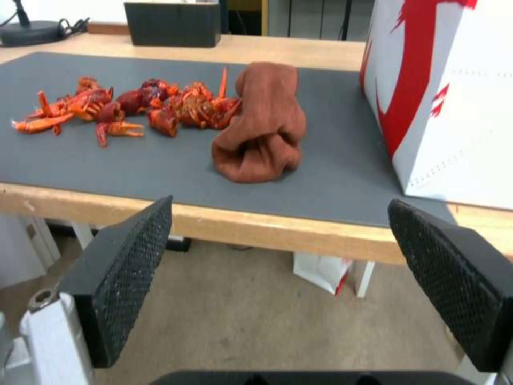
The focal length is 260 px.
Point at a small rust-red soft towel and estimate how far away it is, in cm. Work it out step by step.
Pixel: (257, 147)
Edge pixels: (232, 119), (305, 130)
Size in the image = sqrt((305 - 232)^2 + (130 - 119)^2) = 74 px
Physical size ≈ 7.9 cm
Depth = focal length * physical size / size in the image = 260 * 7.9 / 74 = 27.8 cm
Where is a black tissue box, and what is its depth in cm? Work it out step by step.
Pixel: (155, 23)
Edge pixels: (128, 24), (219, 24)
Size in the image = 219 - 128 = 91 px
Physical size ≈ 23.7 cm
Depth = focal length * physical size / size in the image = 260 * 23.7 / 91 = 67.7 cm
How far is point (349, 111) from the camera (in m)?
0.40
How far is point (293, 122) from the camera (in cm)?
26.9
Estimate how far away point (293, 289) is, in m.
1.05
